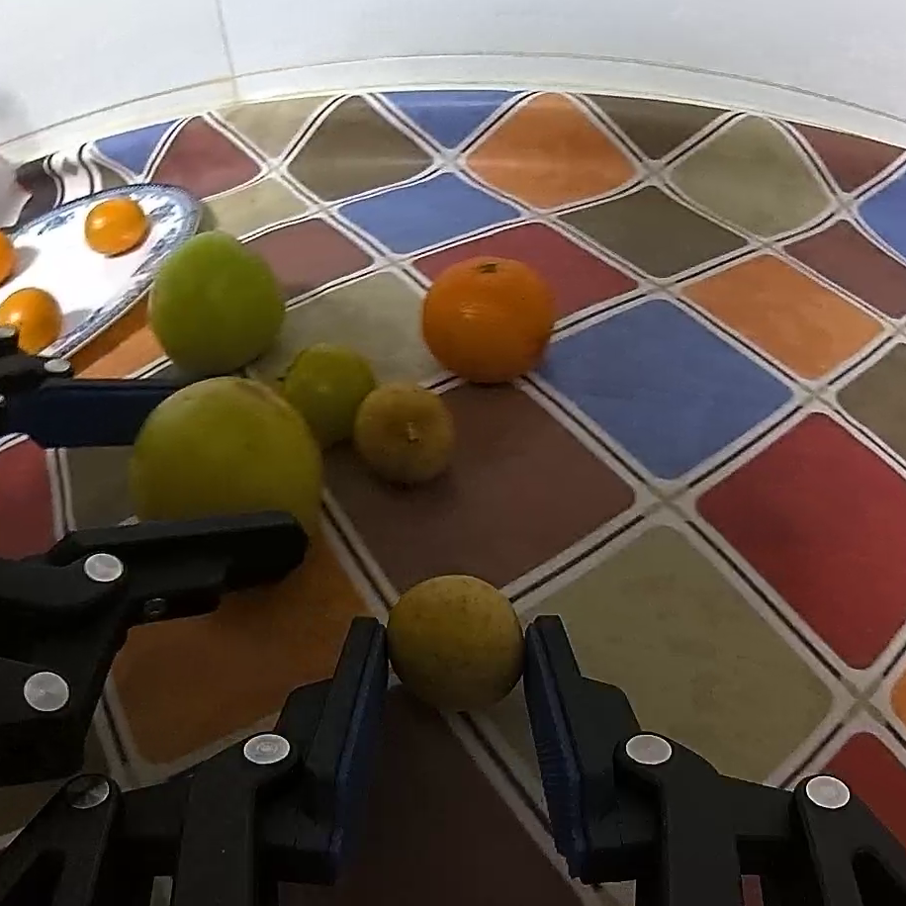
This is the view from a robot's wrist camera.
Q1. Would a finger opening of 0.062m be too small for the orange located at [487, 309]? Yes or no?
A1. No

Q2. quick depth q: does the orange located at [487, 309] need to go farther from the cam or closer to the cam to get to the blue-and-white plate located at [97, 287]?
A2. Farther

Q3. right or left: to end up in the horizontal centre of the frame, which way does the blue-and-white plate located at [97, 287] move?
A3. Right

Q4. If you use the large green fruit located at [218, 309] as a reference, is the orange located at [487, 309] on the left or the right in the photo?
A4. Right

